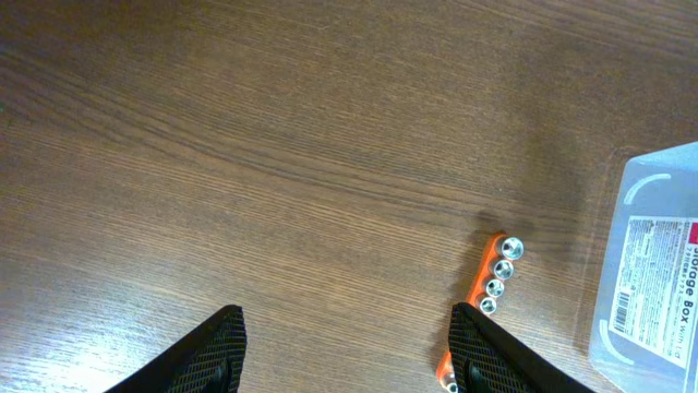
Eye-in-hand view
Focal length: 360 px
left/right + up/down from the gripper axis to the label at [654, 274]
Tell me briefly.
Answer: It's 17.4 cm right and 5.5 cm down.
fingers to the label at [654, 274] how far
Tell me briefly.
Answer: 20.3 cm from the fingertips.
